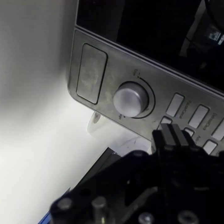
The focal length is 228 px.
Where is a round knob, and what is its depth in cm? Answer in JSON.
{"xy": [130, 100], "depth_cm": 20.7}
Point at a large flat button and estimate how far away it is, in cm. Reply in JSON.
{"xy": [91, 74], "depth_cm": 22.6}
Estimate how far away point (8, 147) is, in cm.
24.6
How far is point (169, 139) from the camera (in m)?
0.14
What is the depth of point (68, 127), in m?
0.36
